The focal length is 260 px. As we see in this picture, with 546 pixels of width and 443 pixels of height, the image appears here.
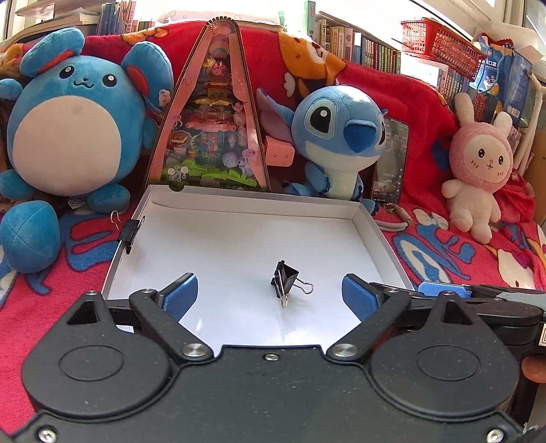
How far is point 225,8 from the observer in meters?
0.436

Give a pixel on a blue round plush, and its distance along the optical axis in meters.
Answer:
(75,130), 0.203 meters

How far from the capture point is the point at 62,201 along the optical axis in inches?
10.14

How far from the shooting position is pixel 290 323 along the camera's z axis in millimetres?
225

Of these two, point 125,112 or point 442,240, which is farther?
point 442,240

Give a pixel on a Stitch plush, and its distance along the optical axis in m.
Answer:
(338,136), 0.307 m

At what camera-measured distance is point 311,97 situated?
0.318 m

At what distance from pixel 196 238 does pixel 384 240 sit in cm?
23.3

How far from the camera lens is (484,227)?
406 mm

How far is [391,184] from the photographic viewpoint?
452 mm

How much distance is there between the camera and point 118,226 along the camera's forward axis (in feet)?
0.900

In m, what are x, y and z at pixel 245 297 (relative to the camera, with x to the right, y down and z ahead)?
(-0.025, 0.081, 0.239)

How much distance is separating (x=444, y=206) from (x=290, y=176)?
1.212ft

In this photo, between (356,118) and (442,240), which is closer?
(356,118)

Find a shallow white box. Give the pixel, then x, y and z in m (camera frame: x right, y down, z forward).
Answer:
(367, 222), at (0.136, 0.011, 0.344)

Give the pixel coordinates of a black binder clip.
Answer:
[286,278]

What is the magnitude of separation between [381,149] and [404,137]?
0.139 metres

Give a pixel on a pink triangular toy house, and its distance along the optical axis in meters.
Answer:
(213,130), 0.300 meters

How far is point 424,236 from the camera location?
0.392 meters

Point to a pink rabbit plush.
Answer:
[478,164]

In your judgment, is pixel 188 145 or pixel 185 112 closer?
pixel 185 112

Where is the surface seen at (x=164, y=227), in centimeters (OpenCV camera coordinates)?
(-12.9, 1.5, 28.9)

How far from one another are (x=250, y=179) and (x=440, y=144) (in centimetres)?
44.6
